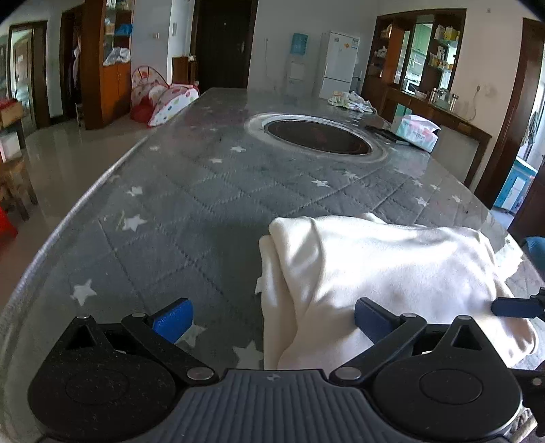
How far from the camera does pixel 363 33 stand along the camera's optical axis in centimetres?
306.1

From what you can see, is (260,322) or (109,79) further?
(109,79)

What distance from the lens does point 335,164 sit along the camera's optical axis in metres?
0.39

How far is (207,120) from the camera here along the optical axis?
1.674ft

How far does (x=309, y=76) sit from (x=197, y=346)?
4491 millimetres

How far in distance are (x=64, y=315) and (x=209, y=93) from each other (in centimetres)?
89.6

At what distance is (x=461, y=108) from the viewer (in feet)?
5.58

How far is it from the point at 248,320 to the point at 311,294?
0.05 m

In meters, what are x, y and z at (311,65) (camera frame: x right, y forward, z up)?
(0.624, 3.480, 2.901)

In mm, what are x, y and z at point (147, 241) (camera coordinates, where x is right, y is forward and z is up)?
(-115, 208, -2)

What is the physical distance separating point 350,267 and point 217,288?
9.9 cm

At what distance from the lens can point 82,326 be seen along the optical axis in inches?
2.77

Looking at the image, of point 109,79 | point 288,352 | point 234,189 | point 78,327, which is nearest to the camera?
point 78,327

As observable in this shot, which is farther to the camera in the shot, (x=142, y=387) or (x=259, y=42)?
(x=259, y=42)

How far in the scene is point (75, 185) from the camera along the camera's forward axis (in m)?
1.47

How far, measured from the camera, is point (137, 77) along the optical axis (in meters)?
2.68

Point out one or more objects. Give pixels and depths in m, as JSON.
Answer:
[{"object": "grey star-patterned table", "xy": [204, 204], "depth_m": 0.260}, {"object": "round dark inset", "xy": [317, 136], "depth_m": 0.508}, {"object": "folded white garment", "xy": [382, 273], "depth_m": 0.183}, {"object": "tissue pack", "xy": [416, 131], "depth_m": 0.566}]

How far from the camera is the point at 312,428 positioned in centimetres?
4.2
